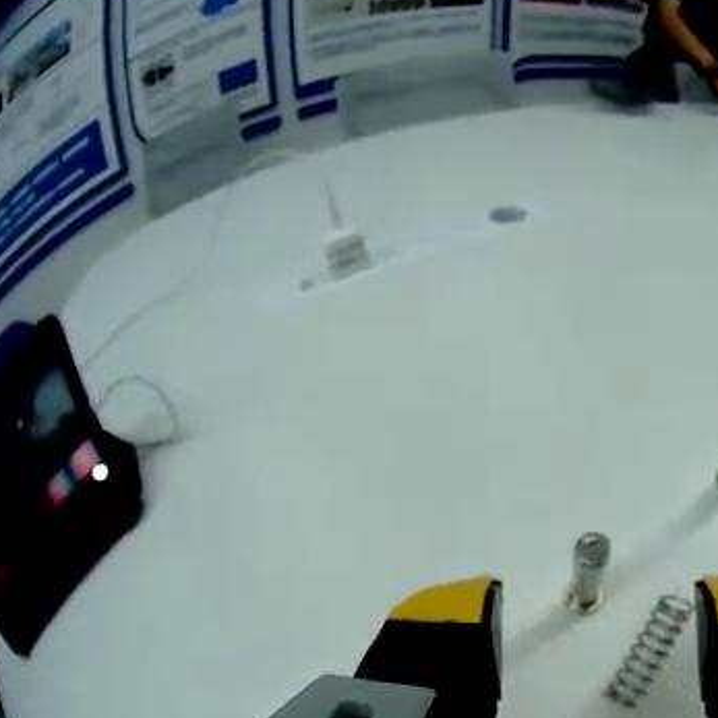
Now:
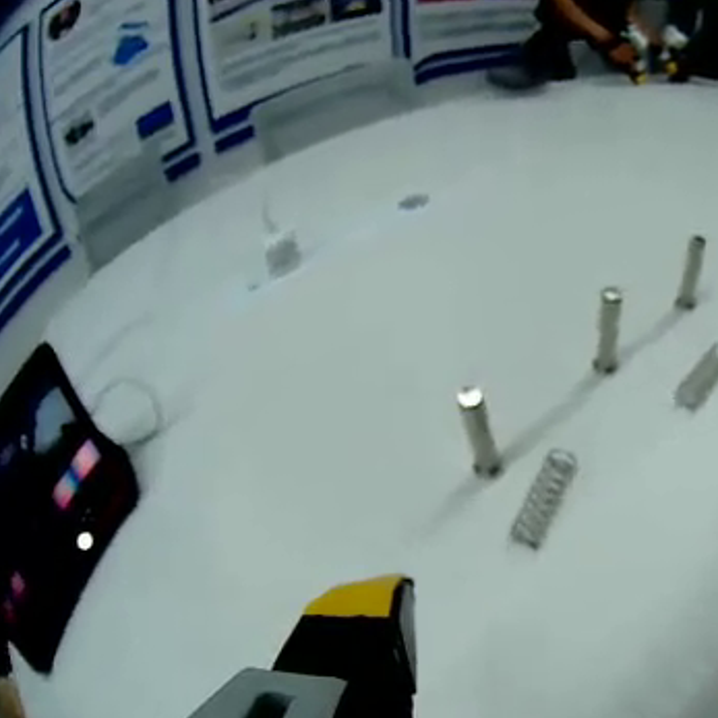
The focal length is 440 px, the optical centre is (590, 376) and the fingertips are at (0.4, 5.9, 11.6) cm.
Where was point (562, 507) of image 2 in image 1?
[669, 659]
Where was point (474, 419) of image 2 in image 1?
[586, 554]
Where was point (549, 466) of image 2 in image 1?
[659, 613]
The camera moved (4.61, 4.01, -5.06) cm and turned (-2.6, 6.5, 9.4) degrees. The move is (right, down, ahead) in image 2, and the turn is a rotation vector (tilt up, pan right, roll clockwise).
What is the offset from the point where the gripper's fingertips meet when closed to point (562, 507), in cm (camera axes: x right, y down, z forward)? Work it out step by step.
Match in image 1: (669, 659)
Lens distortion: too large to triangulate
Depth by eye ≈ 21.0 cm
Right of the camera ≈ -1.4 cm
Down from the camera ≈ 6.5 cm
From the fingertips = (right, down, depth) - fingertips = (-1.4, 6.5, 21.0) - (0.4, 5.9, 11.6) = (-1.8, 0.6, 9.4) cm
Would closing now pinch that exact spot? no
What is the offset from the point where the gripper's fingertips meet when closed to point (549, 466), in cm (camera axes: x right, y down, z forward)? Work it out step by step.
Match in image 1: (659, 613)
Lens distortion: too large to triangulate
Depth by eye ≈ 22.5 cm
Right of the camera = (x - centre x) * depth / focal length = (549 - 590) * 22.5 / 440 = -2.1 cm
Down from the camera = (y - centre y) * depth / focal length = (466 - 376) * 22.5 / 440 = 4.6 cm
From the fingertips = (right, down, depth) - fingertips = (-2.1, 4.6, 22.5) - (0.4, 5.9, 11.6) = (-2.5, -1.3, 10.9) cm
Would closing now pinch that exact spot? no
